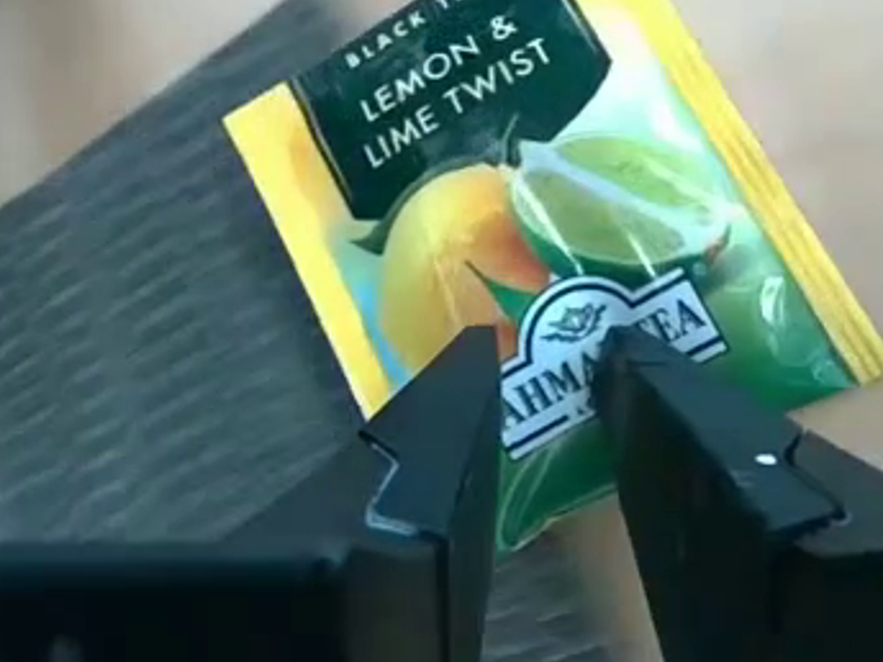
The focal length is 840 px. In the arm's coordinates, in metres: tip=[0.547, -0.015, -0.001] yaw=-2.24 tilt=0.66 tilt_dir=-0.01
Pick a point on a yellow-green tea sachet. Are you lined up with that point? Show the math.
Yellow-green tea sachet: at (514, 178)
Going straight down, the gripper lands at: (572, 373)
Offset right in the picture ≈ -0.007 m
Offset up in the picture ≈ 0.025 m
Picture right, in the arm's axes = (cos(yaw), sin(yaw)) = (cos(-2.24), sin(-2.24)) = (-0.620, -0.784)
Picture up, in the arm's axes = (-sin(yaw), cos(yaw)) = (0.784, -0.620)
Move = offset right × picture right + offset up × picture up = -0.007 × (-0.620, -0.784) + 0.025 × (0.784, -0.620) = (0.024, -0.010) m
Goal = tip + move = (0.547, -0.015) + (0.024, -0.010) = (0.571, -0.025) m
Length of the move = √(0.024² + (-0.010)²) = 0.026 m
Lined up (within 0.02 m)? 0.026 ≥ 0.02, so no
